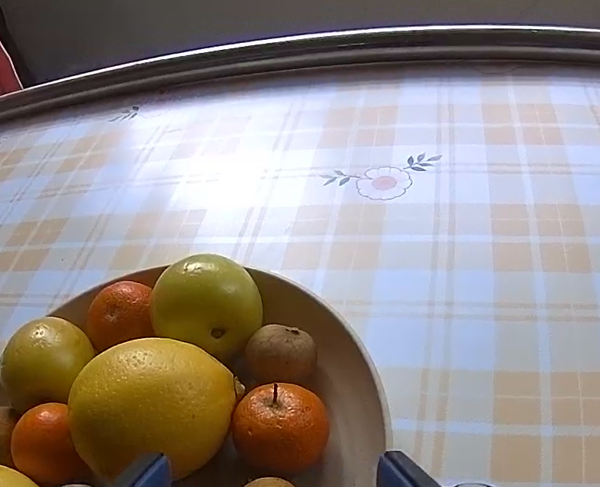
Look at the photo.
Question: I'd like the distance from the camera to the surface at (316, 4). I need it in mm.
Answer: 1400 mm

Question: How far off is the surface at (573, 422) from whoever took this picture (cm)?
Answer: 19.7 cm

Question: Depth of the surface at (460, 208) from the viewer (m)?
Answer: 0.296 m

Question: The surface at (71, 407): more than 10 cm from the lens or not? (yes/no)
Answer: Yes

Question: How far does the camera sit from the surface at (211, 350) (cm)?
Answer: 22.4 cm

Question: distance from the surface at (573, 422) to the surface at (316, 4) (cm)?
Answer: 138.8 cm

